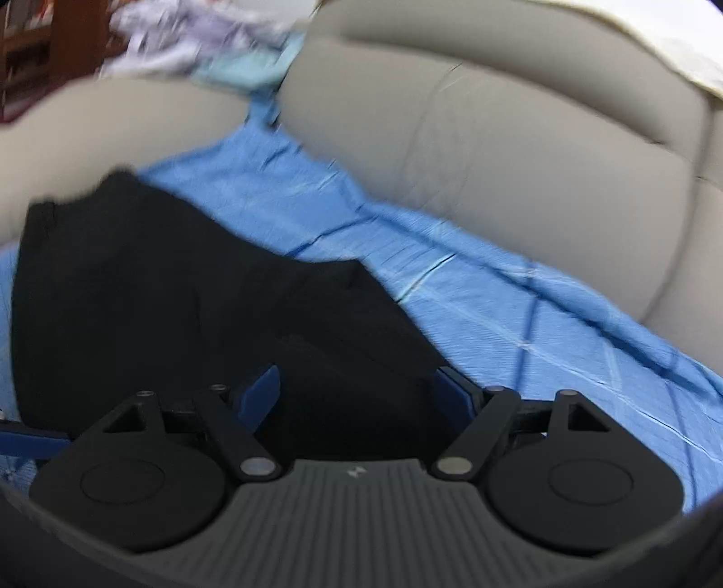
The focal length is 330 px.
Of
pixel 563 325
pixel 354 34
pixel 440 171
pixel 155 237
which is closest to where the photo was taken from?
pixel 155 237

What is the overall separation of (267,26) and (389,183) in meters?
0.475

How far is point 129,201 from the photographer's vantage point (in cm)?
24.9

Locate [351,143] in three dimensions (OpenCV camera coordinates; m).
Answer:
(-0.009, -0.206, 0.456)

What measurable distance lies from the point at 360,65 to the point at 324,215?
0.906ft

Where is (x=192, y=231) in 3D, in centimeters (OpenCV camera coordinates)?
(-12.4, -4.1, 22.7)

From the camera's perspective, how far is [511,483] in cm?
4.9

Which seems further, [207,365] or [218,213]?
[218,213]

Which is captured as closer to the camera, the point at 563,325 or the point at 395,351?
the point at 395,351

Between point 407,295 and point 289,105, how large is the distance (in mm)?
436

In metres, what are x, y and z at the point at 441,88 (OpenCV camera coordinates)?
(0.110, -0.261, 0.379)

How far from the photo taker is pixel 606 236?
31.5cm

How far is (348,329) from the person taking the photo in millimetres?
166

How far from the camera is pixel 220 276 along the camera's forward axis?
0.208 m

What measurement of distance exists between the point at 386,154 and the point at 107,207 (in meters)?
0.348

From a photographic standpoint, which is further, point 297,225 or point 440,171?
point 440,171

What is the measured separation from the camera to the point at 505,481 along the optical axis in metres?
0.050

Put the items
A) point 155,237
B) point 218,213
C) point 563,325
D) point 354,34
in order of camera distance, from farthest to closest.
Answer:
point 354,34 > point 218,213 > point 563,325 > point 155,237

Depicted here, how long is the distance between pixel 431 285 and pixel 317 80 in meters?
0.415

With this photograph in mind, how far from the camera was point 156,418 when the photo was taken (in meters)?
0.073

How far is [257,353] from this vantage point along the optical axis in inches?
5.95

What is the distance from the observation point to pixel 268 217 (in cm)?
33.9

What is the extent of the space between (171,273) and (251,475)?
18.8 cm
